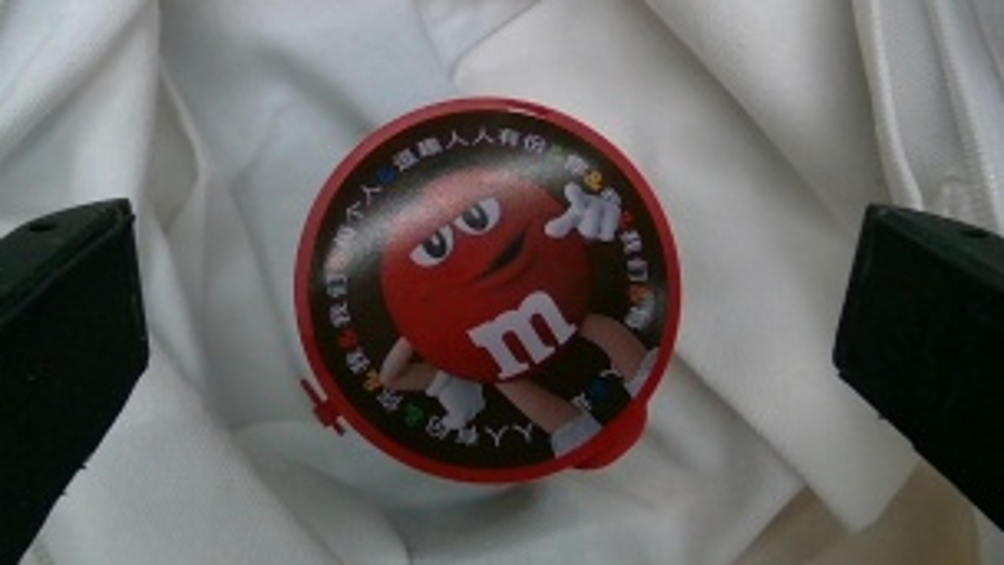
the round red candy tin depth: 0.116 meters.
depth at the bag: 0.157 meters.
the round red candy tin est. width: 0.064 meters.
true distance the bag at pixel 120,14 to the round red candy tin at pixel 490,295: 0.106 meters.
